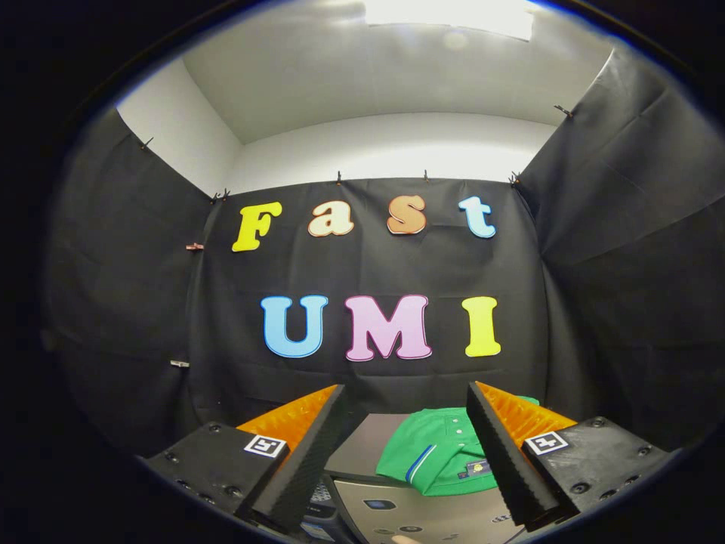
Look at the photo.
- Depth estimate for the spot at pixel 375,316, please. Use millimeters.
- 1005 millimeters
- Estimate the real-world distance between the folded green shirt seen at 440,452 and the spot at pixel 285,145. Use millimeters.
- 2894 millimeters
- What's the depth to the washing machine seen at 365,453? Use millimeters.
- 306 millimeters
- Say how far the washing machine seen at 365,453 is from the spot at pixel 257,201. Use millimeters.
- 1514 millimeters
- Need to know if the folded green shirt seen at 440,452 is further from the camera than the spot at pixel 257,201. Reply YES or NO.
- NO
